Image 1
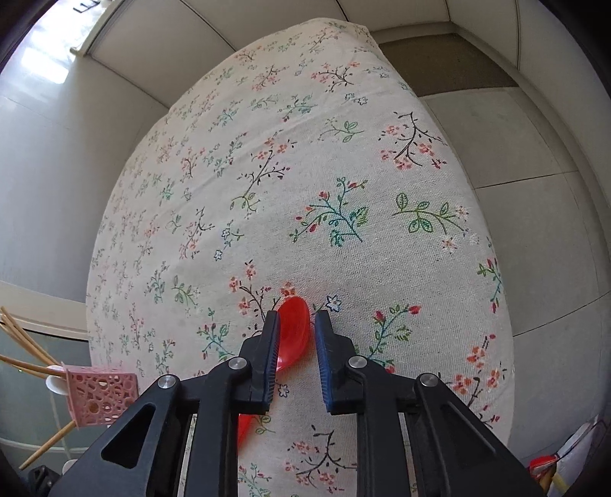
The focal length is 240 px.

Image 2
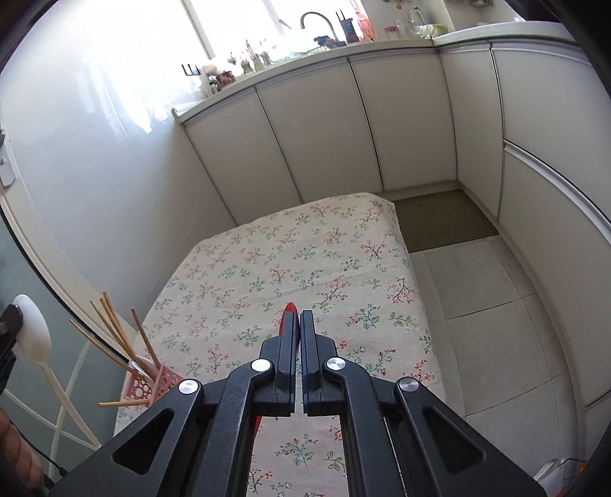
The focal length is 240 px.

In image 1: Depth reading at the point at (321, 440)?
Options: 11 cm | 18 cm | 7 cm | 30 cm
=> 11 cm
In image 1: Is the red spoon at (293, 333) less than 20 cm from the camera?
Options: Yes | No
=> Yes
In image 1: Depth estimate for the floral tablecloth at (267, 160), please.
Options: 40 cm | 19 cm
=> 19 cm
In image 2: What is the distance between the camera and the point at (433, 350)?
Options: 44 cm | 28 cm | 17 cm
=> 28 cm
